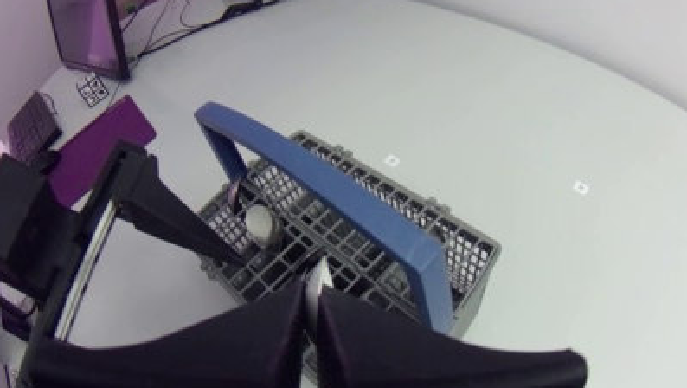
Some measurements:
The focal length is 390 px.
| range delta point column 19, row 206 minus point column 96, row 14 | -63cm |
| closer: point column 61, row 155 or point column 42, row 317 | point column 42, row 317 |
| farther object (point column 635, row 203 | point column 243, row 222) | point column 635, row 203 |
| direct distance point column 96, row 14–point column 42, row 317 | 92cm |
